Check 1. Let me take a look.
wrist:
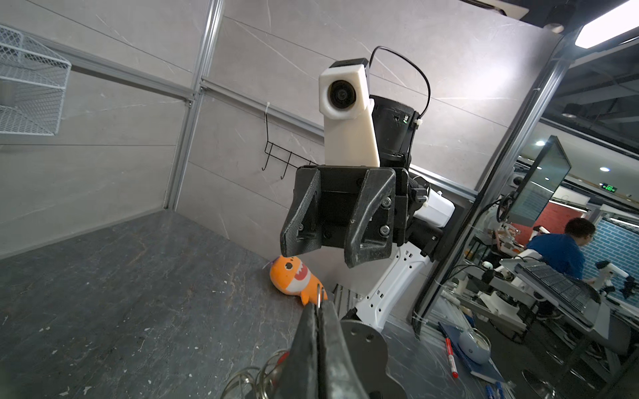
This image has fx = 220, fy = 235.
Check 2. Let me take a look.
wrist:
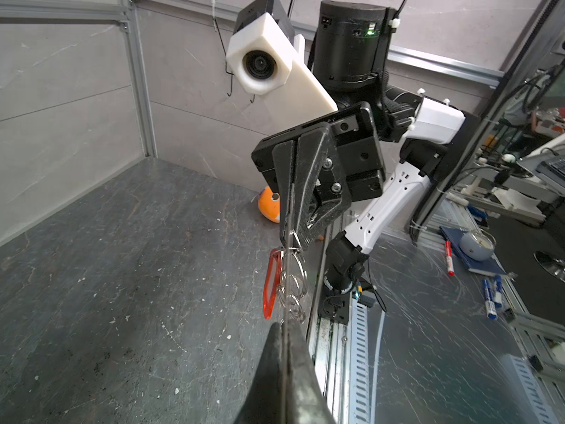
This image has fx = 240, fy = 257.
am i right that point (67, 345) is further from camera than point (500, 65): No.
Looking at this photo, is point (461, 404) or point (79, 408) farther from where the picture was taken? Point (461, 404).
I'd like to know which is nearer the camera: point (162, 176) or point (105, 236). Point (105, 236).
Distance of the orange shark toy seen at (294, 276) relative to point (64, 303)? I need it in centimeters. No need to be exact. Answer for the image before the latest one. 48 cm.
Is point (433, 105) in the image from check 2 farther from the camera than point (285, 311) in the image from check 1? No.
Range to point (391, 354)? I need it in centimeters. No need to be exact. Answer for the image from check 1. 64 cm.
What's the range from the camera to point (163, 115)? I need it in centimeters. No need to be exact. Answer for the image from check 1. 74 cm.
